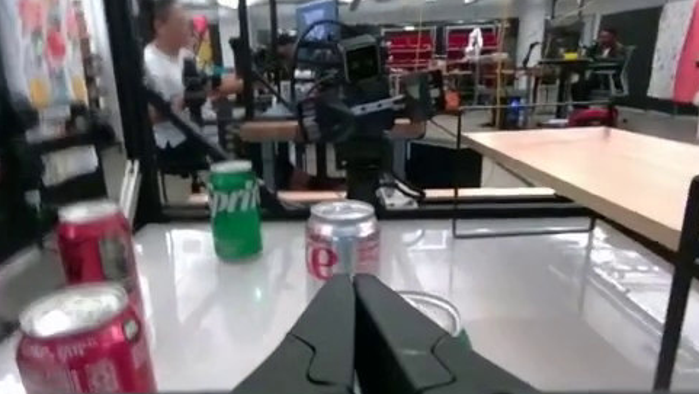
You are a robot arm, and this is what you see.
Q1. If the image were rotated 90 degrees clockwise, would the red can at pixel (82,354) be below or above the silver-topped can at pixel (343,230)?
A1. Above.

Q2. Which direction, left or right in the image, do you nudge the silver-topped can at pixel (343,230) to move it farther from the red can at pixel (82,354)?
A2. Right.

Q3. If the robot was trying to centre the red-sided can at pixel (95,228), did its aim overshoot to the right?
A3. Yes.

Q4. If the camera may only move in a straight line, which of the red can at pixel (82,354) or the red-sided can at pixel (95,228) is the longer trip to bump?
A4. The red-sided can.

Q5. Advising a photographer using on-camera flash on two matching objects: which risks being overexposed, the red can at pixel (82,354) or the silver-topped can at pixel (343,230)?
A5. The red can.

